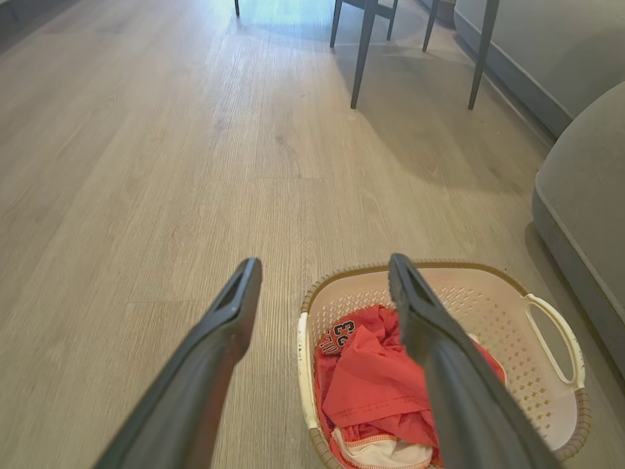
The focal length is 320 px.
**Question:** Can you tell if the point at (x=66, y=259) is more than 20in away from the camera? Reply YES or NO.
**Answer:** YES

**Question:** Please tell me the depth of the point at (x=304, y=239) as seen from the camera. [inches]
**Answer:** roughly 25.2in

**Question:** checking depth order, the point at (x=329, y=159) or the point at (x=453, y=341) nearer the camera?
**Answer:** the point at (x=453, y=341)

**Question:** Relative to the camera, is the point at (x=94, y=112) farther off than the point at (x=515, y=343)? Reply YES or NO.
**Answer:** YES

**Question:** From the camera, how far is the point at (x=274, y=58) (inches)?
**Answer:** roughly 45.9in

